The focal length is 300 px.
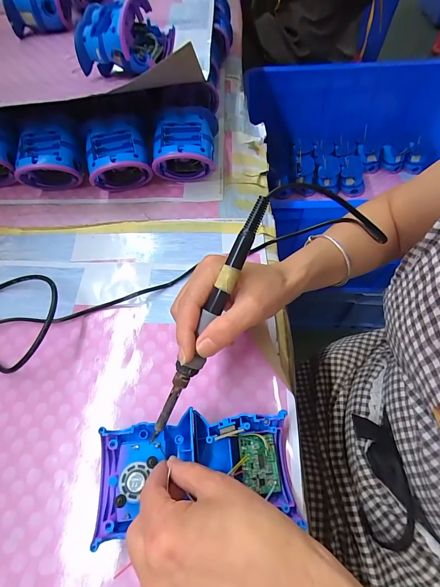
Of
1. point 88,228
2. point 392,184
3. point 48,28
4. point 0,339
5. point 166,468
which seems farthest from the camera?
point 392,184

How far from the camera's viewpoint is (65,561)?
0.238 metres

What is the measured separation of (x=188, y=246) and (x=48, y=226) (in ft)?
0.630

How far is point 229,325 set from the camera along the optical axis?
8.40 inches

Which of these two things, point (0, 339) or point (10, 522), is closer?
point (10, 522)

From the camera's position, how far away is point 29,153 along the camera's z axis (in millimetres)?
389

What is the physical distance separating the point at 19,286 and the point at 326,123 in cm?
84.8

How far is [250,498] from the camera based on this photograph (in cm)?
17.7

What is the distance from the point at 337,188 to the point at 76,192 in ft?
2.320

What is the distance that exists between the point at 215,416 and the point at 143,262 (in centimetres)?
19.7

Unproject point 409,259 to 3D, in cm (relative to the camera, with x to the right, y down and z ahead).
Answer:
(16.0, -2.8, 25.1)

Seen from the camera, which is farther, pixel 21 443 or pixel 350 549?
pixel 350 549

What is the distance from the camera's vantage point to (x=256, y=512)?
0.170 metres

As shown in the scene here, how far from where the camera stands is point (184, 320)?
0.221 meters

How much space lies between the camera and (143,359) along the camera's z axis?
0.310 metres

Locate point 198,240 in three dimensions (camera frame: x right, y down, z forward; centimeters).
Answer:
(-2.8, -6.7, 37.6)

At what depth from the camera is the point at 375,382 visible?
15.01 inches

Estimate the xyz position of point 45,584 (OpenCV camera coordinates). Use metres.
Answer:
(-0.137, 0.228, 0.232)

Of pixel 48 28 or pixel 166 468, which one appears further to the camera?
pixel 48 28

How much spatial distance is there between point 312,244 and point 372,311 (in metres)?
0.822

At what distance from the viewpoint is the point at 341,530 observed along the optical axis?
13.98 inches

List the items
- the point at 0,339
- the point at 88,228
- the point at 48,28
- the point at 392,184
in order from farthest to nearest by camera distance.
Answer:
the point at 392,184 > the point at 48,28 > the point at 88,228 > the point at 0,339

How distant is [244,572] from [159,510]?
0.055 meters
